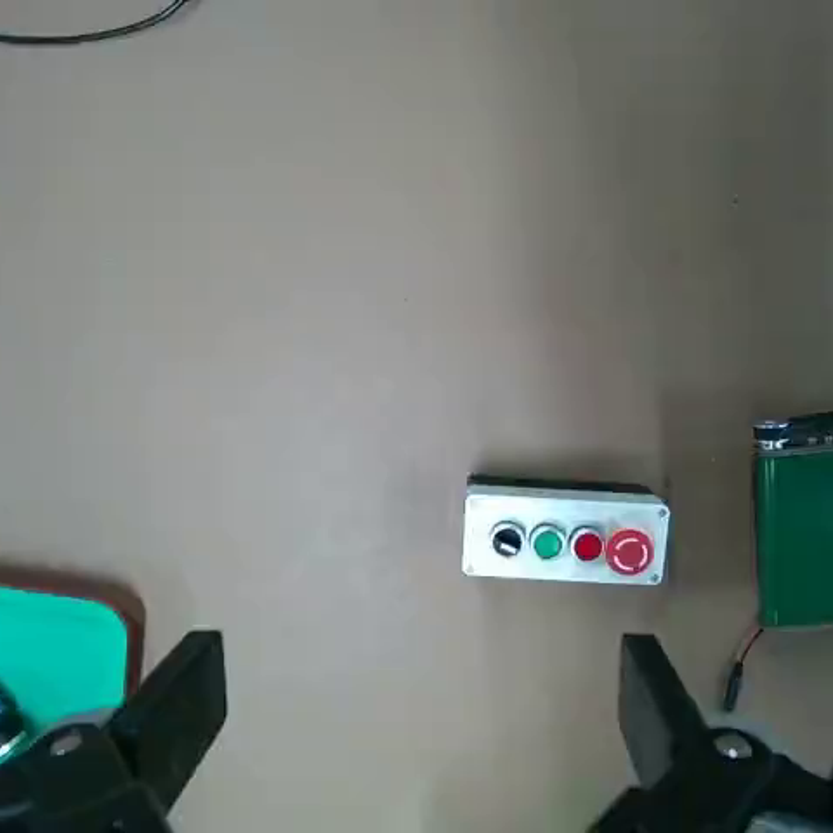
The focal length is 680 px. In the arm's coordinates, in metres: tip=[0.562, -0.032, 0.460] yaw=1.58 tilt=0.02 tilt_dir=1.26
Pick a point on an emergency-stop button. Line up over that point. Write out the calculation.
Emergency-stop button: pixel (627, 547)
Spot straight below the gripper: (451, 414)
Error right in the picture ≈ 0.143 m
Error up in the picture ≈ -0.099 m
Picture right, in the arm's axes = (cos(yaw), sin(yaw)) = (cos(1.58), sin(1.58)) = (-0.009, 1.000)
Picture up, in the arm's axes = (-sin(yaw), cos(yaw)) = (-1.000, -0.009)
Move = error right * picture right + error up * picture up = 0.143 * (-0.009, 1.000) + (-0.099) * (-1.000, -0.009) = (0.098, 0.144) m
Goal = tip + move = (0.562, -0.032) + (0.098, 0.144) = (0.660, 0.112) m
Distance to move = sqrt(0.098^2 + 0.144^2) = 0.174 m
Lined up to begin with (within 0.02 m)? 0.174 >= 0.02, so no
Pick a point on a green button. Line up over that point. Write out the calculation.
Green button: pixel (547, 542)
Spot straight below the gripper: (451, 414)
Error right in the picture ≈ 0.079 m
Error up in the picture ≈ -0.098 m
Picture right, in the arm's axes = (cos(yaw), sin(yaw)) = (cos(1.58), sin(1.58)) = (-0.009, 1.000)
Picture up, in the arm's axes = (-sin(yaw), cos(yaw)) = (-1.000, -0.009)
Move = error right * picture right + error up * picture up = 0.079 * (-0.009, 1.000) + (-0.098) * (-1.000, -0.009) = (0.097, 0.080) m
Goal = tip + move = (0.562, -0.032) + (0.097, 0.080) = (0.659, 0.048) m
Distance to move = sqrt(0.097^2 + 0.080^2) = 0.126 m
Lined up to begin with (within 0.02 m)? 0.126 >= 0.02, so no
